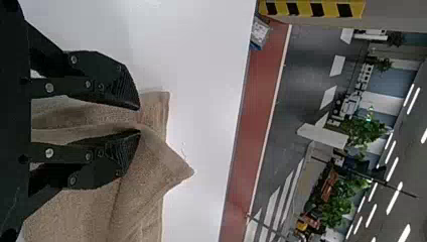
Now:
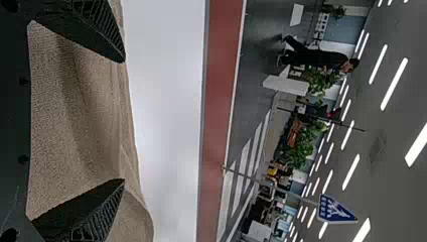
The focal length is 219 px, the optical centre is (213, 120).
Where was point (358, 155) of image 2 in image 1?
[408, 226]
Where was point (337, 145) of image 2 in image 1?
[382, 208]
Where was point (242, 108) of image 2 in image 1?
[273, 154]
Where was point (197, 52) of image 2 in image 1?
[231, 126]
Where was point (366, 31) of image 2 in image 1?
[416, 86]
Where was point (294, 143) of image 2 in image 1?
[329, 197]
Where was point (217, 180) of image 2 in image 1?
[240, 226]
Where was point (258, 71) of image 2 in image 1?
[293, 119]
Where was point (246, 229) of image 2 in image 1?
out of view
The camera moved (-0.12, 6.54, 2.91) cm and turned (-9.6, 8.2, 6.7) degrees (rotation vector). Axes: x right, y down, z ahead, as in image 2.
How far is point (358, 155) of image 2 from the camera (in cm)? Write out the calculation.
Match in image 1: (408, 226)
Lens distortion: small
With the camera's turn undone = (408, 226) rotated by (9.6, -8.2, -6.7) degrees = (357, 158)
Shift in y = 158 - 155 = 3 px, too small to triangulate
Depth ≈ 618.7 cm
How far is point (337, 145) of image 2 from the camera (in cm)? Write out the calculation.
Match in image 1: (382, 208)
Lens distortion: small
With the camera's turn undone = (382, 208) rotated by (9.6, -8.2, -6.7) degrees = (337, 146)
Shift in y = 146 - 145 = 1 px, too small to triangulate
Depth ≈ 915.6 cm
